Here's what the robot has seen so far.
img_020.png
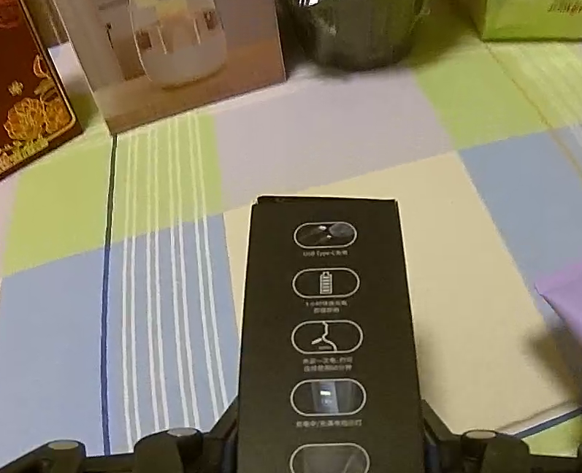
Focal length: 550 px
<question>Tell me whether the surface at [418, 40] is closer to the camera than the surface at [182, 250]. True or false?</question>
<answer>False.</answer>
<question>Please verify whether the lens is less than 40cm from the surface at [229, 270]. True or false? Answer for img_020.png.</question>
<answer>True.</answer>
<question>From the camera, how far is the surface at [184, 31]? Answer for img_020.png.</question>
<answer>33.2cm.</answer>
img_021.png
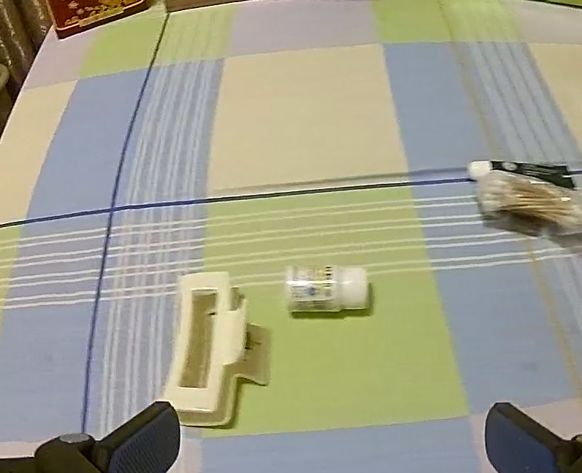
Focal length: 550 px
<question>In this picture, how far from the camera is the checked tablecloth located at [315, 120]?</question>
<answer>42.8cm.</answer>
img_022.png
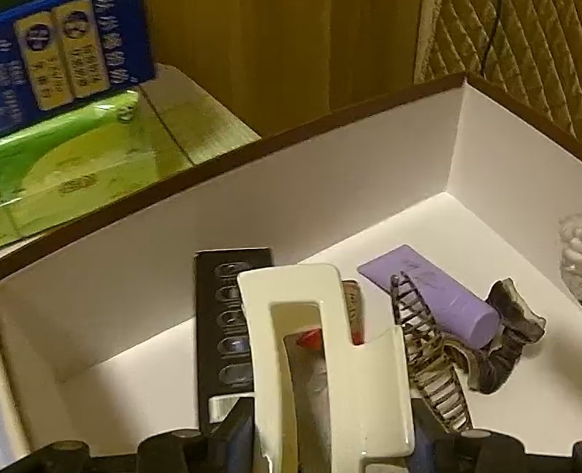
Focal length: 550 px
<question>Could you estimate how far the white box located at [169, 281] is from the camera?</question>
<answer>33.4cm.</answer>
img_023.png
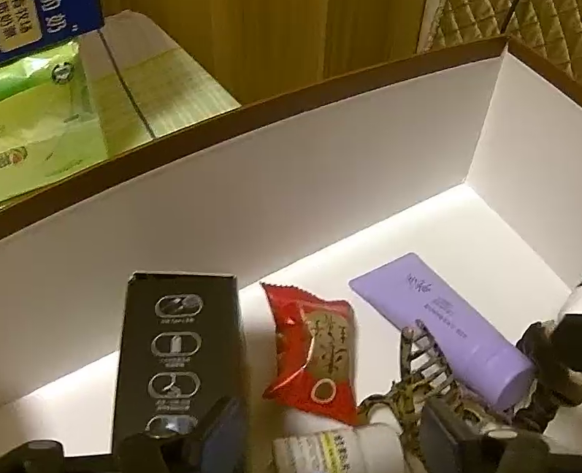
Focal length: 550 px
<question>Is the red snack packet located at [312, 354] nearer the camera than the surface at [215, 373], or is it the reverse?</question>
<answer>The surface at [215, 373].</answer>
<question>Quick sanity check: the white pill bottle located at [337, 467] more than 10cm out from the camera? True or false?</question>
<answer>True.</answer>
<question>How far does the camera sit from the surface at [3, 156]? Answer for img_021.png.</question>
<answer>43.8cm.</answer>
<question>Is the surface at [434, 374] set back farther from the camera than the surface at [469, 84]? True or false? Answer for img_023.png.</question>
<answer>False.</answer>
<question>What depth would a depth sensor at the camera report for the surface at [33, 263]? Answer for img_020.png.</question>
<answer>31.1cm.</answer>
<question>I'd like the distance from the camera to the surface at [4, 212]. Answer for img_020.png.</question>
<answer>34.4cm.</answer>
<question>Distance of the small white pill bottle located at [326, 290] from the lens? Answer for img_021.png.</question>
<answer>30.7cm.</answer>
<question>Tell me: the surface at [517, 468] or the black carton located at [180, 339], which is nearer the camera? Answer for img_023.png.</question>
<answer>The surface at [517, 468].</answer>
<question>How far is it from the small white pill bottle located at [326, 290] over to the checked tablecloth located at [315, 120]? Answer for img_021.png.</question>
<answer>17.2cm.</answer>
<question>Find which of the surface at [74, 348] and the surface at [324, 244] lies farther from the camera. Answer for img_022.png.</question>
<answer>The surface at [324, 244].</answer>
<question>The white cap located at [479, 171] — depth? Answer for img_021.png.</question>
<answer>37.4cm.</answer>
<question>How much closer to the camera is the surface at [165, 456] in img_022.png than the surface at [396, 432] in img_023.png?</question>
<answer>12.4cm.</answer>
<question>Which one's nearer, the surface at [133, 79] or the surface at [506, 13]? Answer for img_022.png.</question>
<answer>The surface at [133, 79].</answer>
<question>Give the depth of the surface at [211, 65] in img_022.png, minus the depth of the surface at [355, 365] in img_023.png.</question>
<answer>41.8cm.</answer>
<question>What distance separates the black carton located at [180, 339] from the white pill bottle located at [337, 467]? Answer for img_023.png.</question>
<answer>7.6cm.</answer>
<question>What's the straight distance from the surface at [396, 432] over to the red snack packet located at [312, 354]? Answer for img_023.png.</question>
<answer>5.2cm.</answer>
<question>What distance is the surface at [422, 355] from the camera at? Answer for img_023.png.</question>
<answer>19.7cm.</answer>
